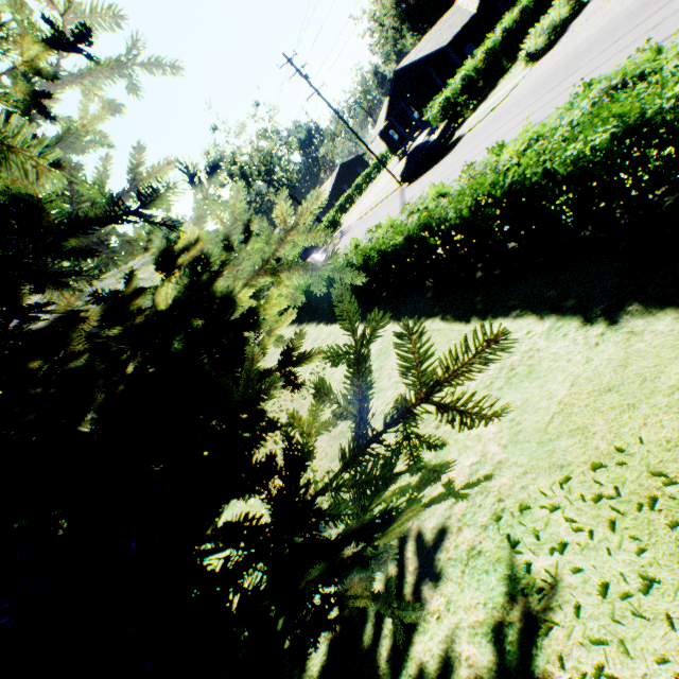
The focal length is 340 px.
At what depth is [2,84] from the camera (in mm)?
2908

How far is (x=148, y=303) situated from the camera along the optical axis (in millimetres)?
4832

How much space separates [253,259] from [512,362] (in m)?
3.70

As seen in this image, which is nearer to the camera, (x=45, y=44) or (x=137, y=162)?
(x=45, y=44)

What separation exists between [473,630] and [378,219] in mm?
24056

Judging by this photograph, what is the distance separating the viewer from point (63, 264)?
515 inches

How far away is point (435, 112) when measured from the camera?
2442cm

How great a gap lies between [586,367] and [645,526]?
5.55 feet

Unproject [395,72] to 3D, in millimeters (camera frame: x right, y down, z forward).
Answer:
(5301, -25396, 32312)

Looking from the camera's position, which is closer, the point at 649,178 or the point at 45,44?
the point at 45,44

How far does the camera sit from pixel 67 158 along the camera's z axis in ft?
11.9

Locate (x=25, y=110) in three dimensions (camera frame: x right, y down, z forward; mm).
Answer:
(-2779, -2027, 3010)

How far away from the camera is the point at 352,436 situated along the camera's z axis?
1.72 metres

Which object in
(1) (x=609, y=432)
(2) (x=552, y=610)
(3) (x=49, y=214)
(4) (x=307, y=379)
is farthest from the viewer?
(4) (x=307, y=379)

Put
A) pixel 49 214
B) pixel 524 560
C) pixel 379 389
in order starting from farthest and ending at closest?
pixel 379 389 → pixel 524 560 → pixel 49 214

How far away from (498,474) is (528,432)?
577 mm

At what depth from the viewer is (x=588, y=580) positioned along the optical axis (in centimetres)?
253

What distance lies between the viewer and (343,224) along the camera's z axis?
1900 inches

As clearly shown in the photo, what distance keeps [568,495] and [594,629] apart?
0.95 metres

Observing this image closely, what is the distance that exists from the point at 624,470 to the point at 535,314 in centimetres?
260

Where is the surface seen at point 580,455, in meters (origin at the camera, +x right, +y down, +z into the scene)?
(2.24, 1.08, 3.15)

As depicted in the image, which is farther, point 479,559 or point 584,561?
point 479,559

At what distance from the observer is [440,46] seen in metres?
28.1
